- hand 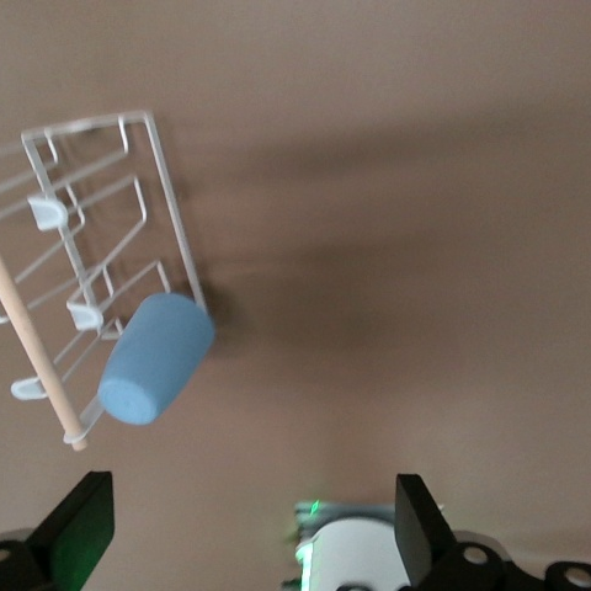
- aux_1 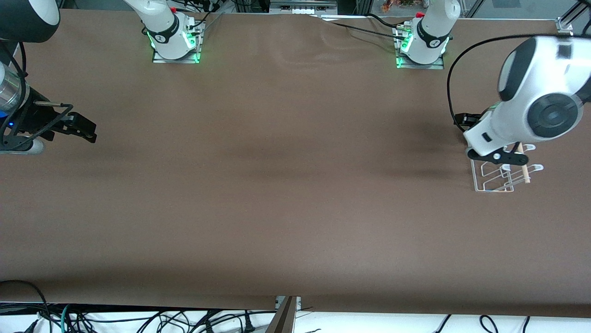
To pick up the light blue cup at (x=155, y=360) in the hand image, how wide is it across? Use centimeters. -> 7.0 cm.
